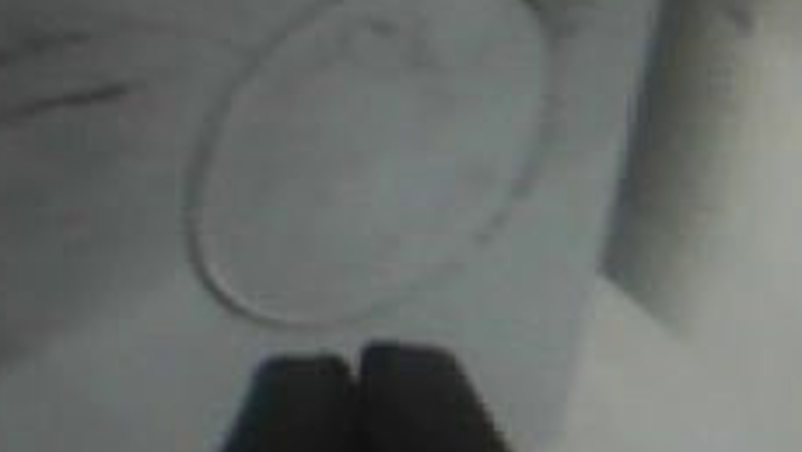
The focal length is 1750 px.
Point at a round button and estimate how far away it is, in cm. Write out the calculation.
Pixel: (379, 138)
Endpoints: (205, 270), (541, 18)
Size in the image = sqrt((541 - 205)^2 + (270 - 18)^2) = 420 px
Actual size ≈ 3.5 cm
Distance from the camera = focal length * actual size / size in the image = 1750 * 3.5 / 420 = 14.6 cm
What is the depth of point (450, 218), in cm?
15.4
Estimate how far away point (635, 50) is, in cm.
15.5
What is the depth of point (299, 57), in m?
0.13
